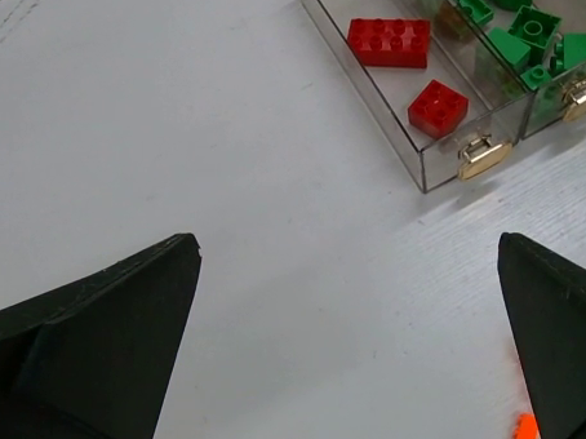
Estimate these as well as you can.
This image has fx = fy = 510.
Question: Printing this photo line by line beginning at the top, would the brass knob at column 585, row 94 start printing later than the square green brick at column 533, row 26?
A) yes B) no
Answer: A)

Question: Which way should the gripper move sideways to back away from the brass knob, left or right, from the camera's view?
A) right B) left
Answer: B)

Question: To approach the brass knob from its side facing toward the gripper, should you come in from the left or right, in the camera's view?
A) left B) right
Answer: A)

